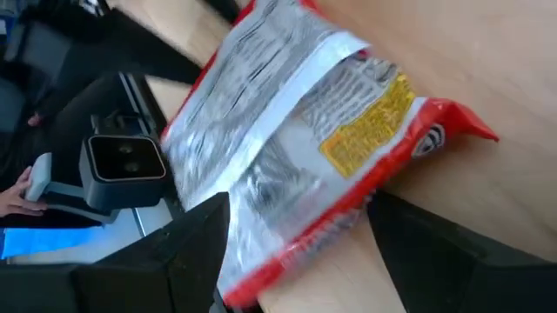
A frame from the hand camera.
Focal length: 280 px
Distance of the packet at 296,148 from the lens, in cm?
It's about 10.4cm away.
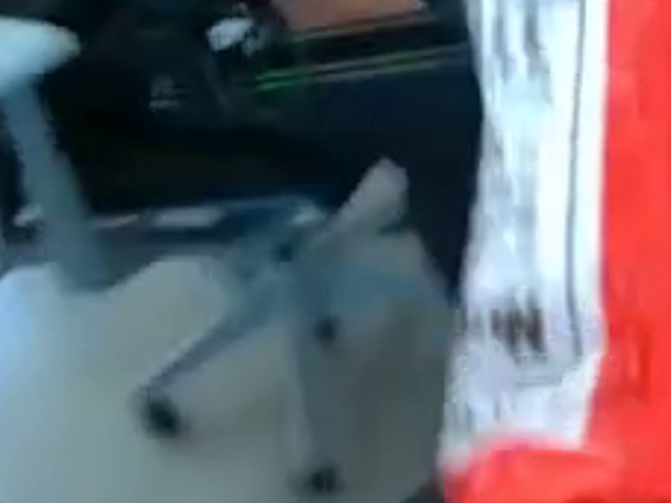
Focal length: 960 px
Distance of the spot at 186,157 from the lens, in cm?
It's about 120.6cm away.
